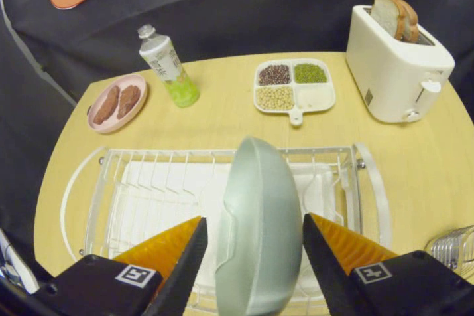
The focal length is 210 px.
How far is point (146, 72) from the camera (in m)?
0.60
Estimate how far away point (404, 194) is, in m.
0.27
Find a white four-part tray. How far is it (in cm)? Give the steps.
Pixel: (294, 85)
Endpoints: (253, 92), (334, 92)
Size in the image = 334 - 253 = 81 px
Real size ≈ 17.3 cm
Distance = focal length · real size / size in the image = 210 · 17.3 / 81 = 44.9 cm
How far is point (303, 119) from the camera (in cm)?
40.1
